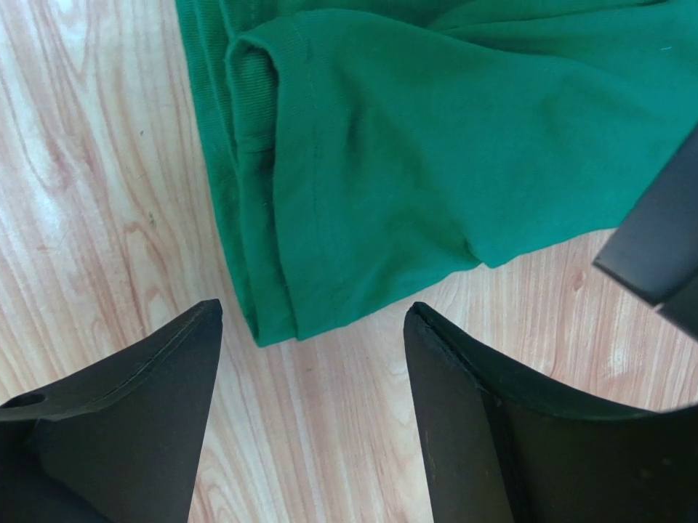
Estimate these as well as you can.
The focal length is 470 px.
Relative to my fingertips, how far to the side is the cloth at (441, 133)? 0.048 m to the right
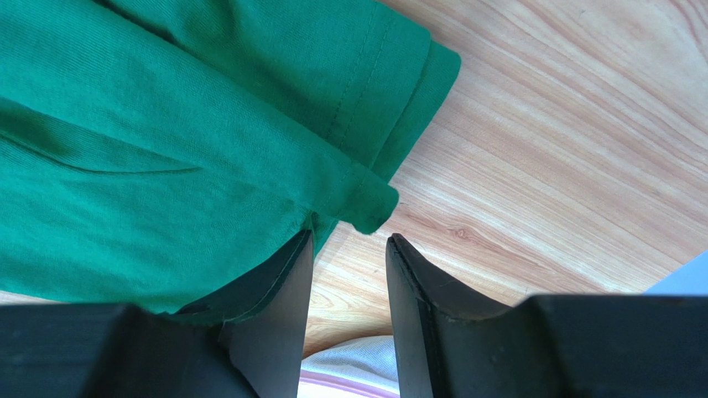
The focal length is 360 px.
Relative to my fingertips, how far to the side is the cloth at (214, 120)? 0.050 m to the left
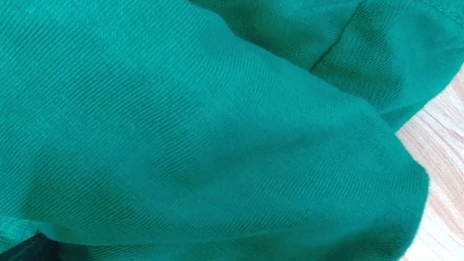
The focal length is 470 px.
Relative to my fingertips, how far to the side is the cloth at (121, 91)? 0.013 m to the left
